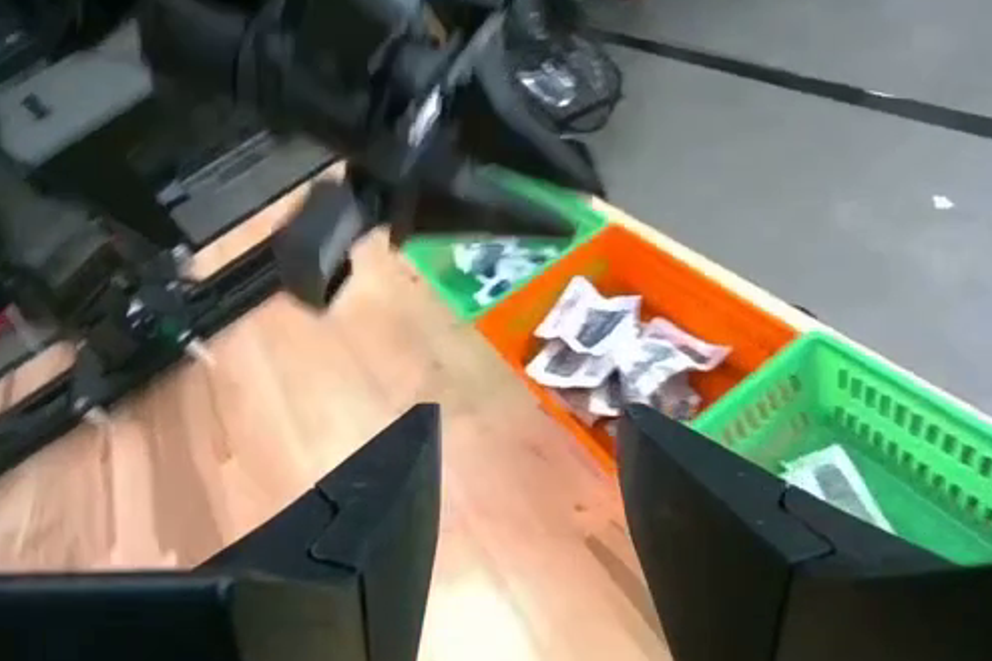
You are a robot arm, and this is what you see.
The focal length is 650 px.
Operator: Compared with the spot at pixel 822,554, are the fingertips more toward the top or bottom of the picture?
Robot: Top.
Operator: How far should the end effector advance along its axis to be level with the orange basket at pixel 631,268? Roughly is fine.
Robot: 30 centimetres.
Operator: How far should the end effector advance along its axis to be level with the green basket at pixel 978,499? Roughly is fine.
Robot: 12 centimetres.
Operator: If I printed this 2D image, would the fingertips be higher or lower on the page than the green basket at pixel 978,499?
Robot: Higher.
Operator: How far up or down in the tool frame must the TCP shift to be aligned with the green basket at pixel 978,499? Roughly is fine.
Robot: Down: 10 centimetres.
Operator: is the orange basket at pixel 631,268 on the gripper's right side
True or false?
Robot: True.
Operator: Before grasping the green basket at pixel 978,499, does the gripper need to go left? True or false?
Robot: False.
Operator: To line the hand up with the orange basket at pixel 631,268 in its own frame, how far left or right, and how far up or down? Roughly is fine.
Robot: Right: 9 centimetres, down: 6 centimetres.
